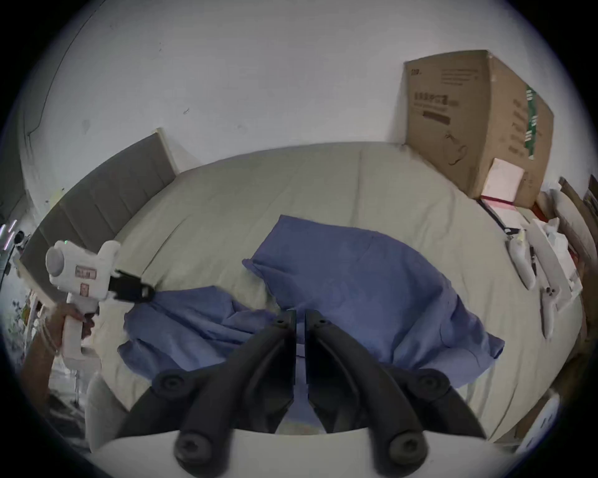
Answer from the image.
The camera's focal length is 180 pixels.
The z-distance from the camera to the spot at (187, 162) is 99.2 centimetres.
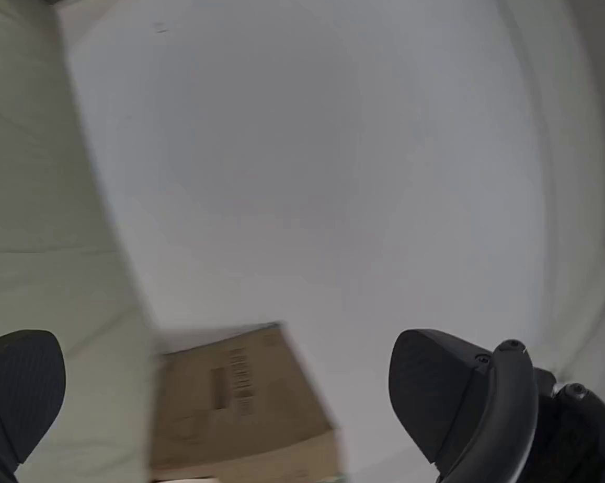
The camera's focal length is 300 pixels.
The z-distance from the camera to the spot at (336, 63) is 101.3 centimetres.
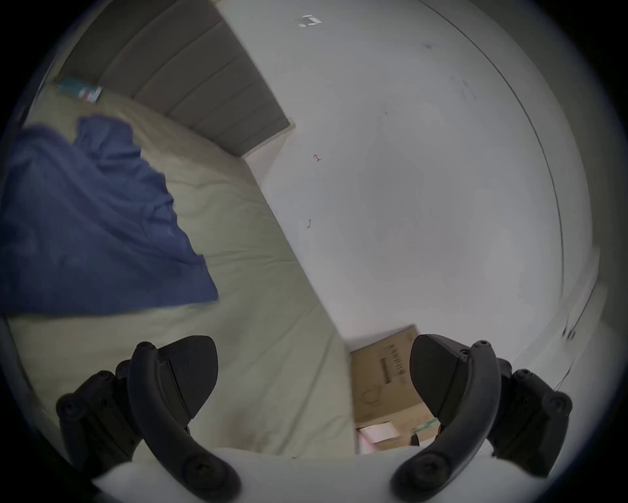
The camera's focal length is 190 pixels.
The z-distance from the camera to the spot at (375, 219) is 102.1 centimetres.
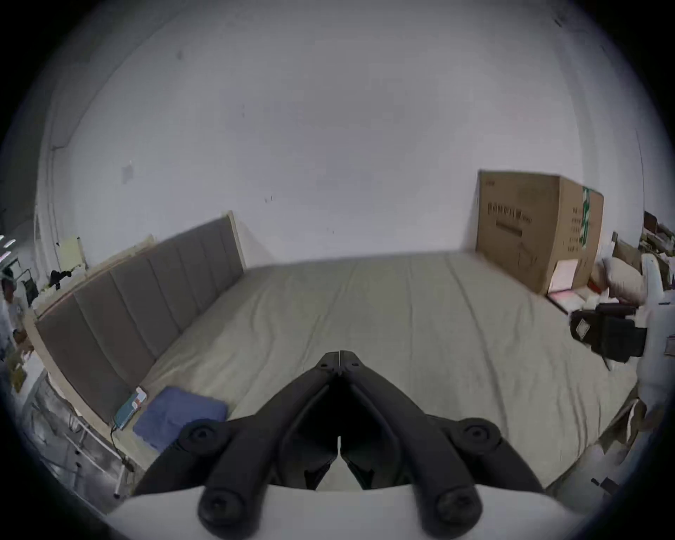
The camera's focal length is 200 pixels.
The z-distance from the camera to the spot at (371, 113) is 82.9 centimetres.
